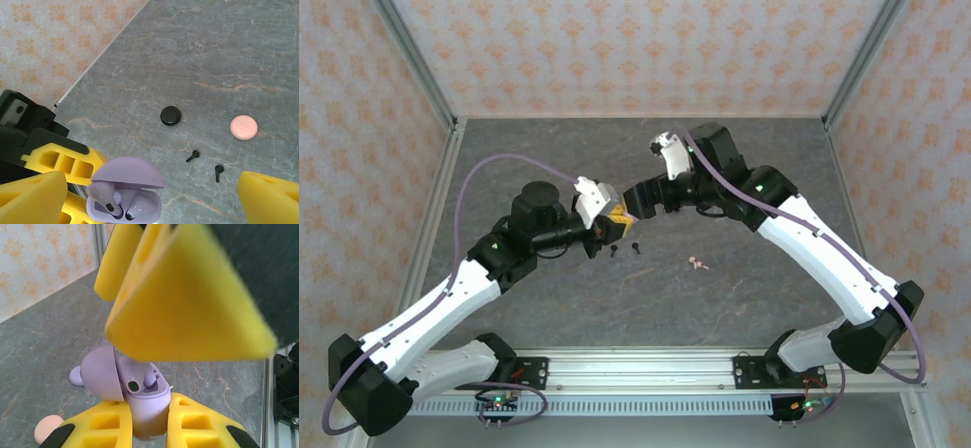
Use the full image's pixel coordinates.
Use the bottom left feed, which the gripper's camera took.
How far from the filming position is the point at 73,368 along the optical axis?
1.414 ft

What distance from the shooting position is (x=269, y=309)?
34 millimetres

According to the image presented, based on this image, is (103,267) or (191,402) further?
(103,267)

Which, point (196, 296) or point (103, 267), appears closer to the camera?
point (196, 296)

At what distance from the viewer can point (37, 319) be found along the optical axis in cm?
54.7

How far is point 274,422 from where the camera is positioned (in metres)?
0.370

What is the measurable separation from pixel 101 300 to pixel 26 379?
339mm

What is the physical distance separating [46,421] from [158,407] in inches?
13.12

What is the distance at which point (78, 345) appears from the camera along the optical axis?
48.2cm

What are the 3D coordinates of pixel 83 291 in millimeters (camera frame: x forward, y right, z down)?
(675, -235, -168)

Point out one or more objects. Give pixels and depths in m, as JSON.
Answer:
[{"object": "lilac case", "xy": [148, 403], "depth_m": 0.073}]

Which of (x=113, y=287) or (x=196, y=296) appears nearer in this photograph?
(x=196, y=296)

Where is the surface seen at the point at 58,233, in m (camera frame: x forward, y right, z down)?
(0.617, -0.302, -0.349)

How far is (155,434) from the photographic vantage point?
0.077 m

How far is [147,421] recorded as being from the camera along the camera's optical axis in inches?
2.93

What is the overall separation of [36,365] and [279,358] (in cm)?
62.1

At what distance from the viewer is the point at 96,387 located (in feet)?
0.240

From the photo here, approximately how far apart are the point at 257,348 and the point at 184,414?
0.041 m
